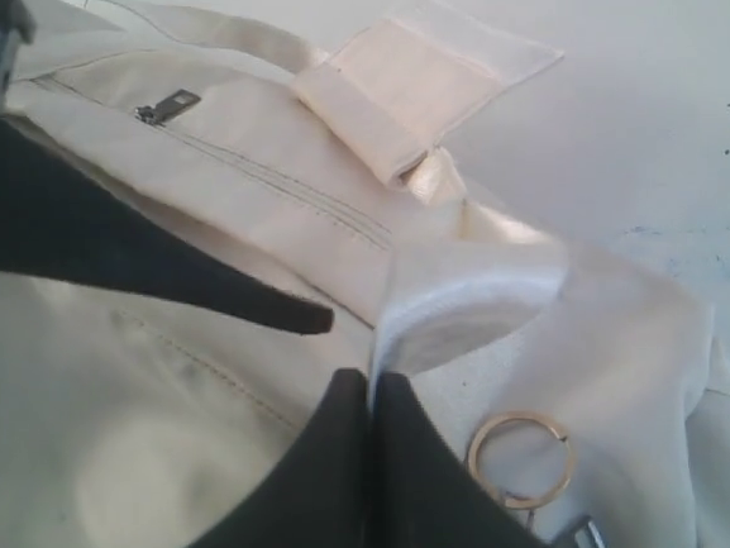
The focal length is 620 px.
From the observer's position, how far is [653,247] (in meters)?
0.297

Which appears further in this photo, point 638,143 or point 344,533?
point 638,143

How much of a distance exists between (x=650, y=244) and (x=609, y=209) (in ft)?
0.083

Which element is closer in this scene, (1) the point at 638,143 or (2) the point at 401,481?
(2) the point at 401,481

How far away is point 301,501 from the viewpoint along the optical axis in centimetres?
7.5

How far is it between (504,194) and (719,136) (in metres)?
0.101

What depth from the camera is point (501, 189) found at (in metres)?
0.321

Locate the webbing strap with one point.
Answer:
[468,299]

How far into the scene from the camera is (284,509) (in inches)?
2.87

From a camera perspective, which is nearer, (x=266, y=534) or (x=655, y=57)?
(x=266, y=534)

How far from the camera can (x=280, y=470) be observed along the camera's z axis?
8.3cm

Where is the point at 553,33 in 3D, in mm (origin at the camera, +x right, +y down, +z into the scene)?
(97, -124, 318)

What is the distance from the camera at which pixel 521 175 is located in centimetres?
31.8

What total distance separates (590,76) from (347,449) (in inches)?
11.01

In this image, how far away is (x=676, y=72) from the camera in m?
0.299

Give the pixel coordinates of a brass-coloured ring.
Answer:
(521, 457)

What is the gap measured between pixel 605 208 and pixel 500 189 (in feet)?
0.170

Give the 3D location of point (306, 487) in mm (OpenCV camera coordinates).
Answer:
(-7, 26, 78)

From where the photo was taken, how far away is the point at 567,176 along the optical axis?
0.311 metres
